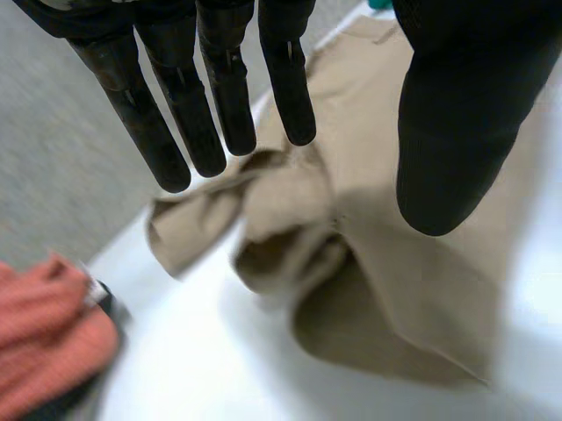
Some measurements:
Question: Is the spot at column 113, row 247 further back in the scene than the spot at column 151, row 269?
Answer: yep

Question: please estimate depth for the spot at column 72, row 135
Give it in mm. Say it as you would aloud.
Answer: six hundred eleven millimetres

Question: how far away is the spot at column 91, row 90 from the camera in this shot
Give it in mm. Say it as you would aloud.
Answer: six hundred nineteen millimetres

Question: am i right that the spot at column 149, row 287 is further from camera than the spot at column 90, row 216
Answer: nope

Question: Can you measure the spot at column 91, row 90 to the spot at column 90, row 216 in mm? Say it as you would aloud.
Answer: two hundred twenty-nine millimetres

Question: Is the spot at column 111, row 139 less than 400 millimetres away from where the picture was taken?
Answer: nope

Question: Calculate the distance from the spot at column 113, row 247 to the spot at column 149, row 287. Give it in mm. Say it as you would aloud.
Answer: one hundred eighty-four millimetres

